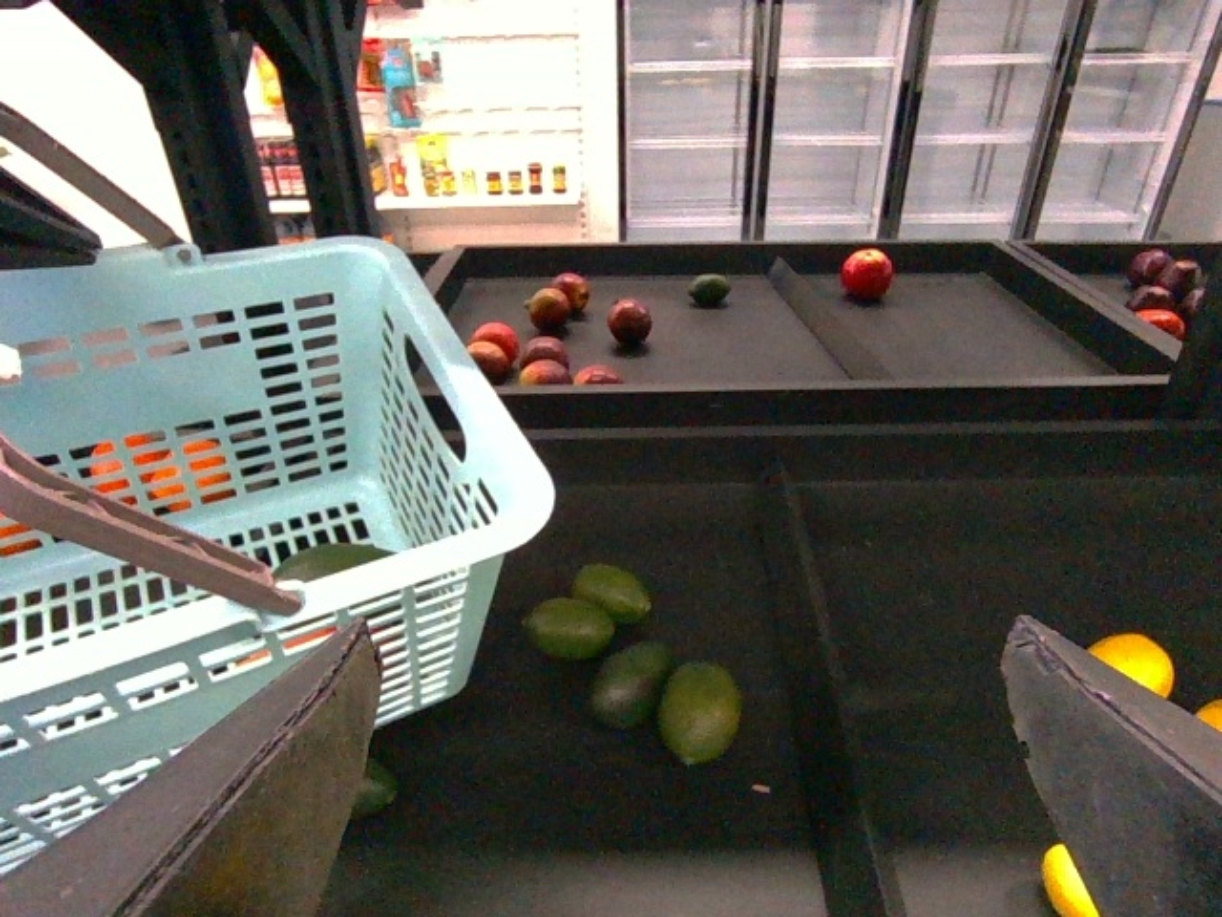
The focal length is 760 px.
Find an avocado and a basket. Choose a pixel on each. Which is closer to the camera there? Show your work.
Avocado: pixel (631, 679), depth ≈ 62.3 cm
Basket: pixel (231, 396), depth ≈ 50.5 cm
Comparison: 50.5 < 62.3
Answer: basket
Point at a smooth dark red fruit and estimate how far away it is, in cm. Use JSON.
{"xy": [631, 323], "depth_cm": 128.5}
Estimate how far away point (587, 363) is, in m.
1.24
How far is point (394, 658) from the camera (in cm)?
37.8
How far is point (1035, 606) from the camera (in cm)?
75.6
